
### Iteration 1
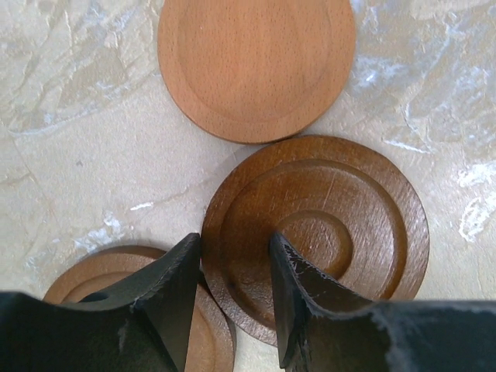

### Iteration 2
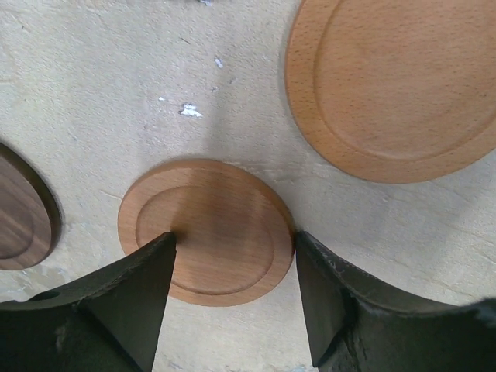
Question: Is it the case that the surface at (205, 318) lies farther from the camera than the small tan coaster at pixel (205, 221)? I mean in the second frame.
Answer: Yep.

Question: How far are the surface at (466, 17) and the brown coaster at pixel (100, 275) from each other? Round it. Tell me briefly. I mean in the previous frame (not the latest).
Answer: Estimated: 22 centimeters.

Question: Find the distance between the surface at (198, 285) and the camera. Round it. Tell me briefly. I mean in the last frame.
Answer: 17 centimeters, roughly.

